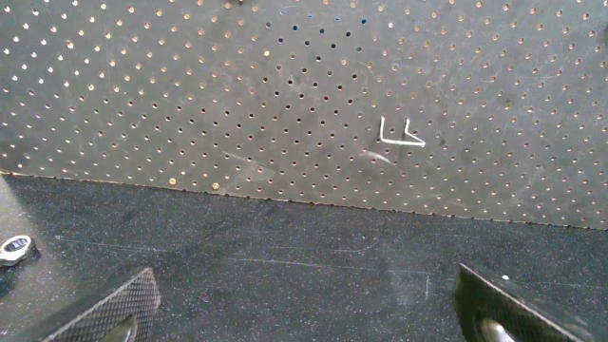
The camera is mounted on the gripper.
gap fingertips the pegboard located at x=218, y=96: 267 millimetres
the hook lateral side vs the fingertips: right
